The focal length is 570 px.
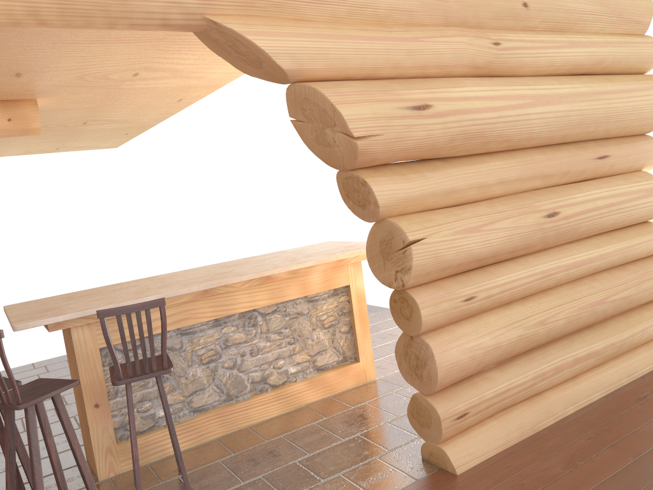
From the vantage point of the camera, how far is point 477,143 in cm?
375

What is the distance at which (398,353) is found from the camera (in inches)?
149

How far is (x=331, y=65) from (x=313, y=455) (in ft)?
8.67

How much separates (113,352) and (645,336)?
4.21 meters

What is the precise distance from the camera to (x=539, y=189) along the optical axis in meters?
4.25

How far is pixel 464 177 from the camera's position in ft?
12.3

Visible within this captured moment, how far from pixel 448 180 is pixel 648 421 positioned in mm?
2153

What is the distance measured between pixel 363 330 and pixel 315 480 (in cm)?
183

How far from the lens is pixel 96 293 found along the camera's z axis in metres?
4.61

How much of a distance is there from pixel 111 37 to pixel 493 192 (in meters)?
2.79

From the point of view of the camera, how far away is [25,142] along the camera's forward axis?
7986mm

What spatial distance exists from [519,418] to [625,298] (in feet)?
4.83

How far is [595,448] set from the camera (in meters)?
3.60

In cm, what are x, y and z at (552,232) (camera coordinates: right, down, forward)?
(163, -9, 408)

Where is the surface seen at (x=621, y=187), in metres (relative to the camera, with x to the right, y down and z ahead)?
(2.39, -0.47, 4.59)

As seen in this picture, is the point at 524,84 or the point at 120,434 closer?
the point at 524,84

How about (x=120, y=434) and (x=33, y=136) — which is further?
(x=33, y=136)

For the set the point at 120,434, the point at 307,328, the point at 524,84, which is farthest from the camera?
the point at 307,328

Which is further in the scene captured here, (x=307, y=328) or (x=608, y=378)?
(x=307, y=328)

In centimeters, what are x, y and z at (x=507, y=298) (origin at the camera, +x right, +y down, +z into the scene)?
(125, 37, 390)

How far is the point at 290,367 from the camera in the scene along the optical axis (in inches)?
196

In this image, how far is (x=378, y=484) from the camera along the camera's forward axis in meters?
3.52

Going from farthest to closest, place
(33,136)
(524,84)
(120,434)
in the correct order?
(33,136), (120,434), (524,84)
